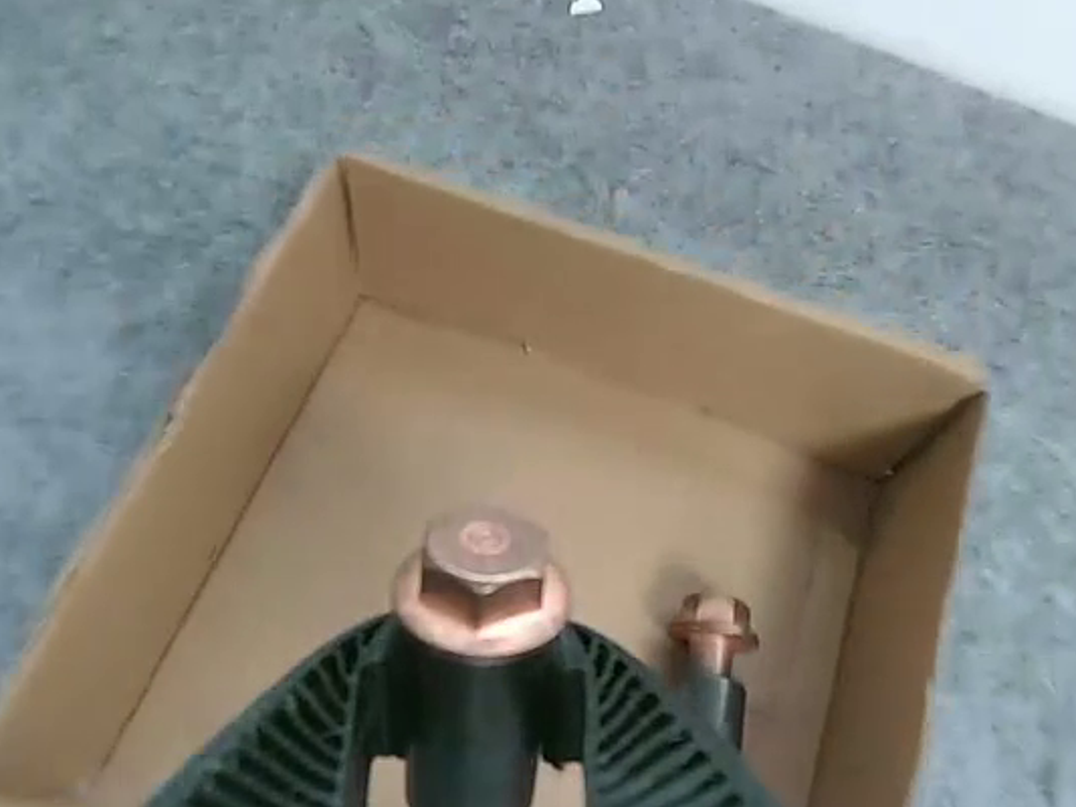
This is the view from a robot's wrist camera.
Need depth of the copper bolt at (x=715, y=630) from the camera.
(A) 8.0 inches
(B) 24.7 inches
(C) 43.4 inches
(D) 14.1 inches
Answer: A
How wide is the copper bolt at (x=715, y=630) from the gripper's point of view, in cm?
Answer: 1.7 centimeters
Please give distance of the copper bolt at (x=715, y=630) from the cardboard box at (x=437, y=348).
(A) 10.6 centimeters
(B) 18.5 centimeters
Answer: A
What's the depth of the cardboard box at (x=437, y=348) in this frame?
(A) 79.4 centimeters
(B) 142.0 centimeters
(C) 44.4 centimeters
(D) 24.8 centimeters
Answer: D
